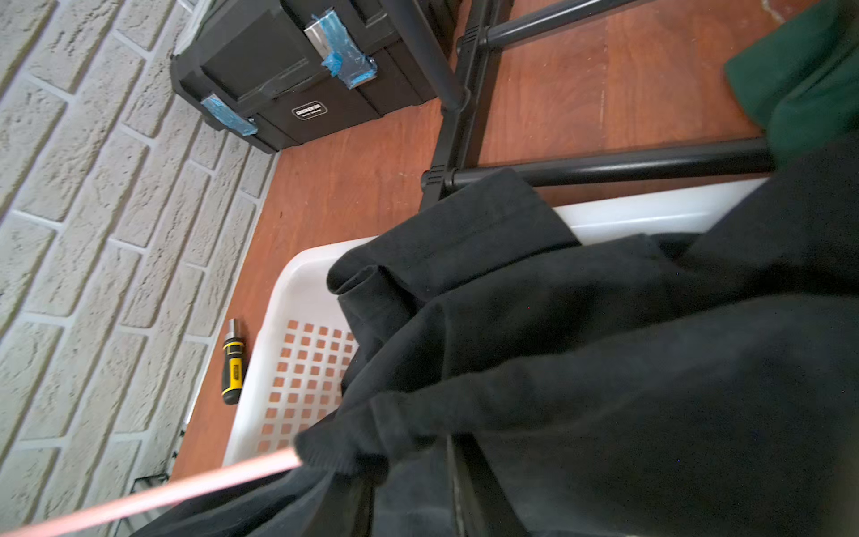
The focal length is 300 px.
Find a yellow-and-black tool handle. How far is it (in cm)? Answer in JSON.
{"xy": [234, 345], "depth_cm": 42.0}
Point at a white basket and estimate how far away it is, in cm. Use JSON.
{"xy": [305, 345], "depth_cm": 25.2}
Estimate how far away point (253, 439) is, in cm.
21.8
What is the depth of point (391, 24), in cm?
28.5
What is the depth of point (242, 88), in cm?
42.3
